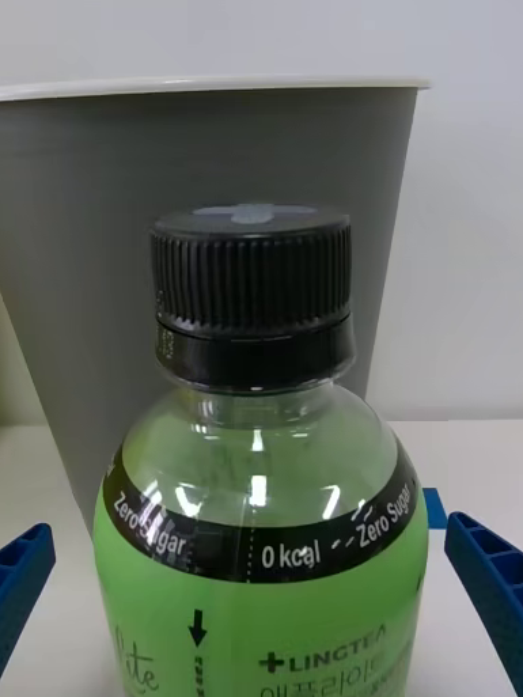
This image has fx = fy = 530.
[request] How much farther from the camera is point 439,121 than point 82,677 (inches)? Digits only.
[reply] 4
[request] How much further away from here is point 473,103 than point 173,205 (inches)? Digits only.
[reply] 6
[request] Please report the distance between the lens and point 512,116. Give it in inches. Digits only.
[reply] 13
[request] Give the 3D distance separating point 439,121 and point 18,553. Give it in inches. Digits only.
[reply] 13
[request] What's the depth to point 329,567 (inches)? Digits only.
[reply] 3
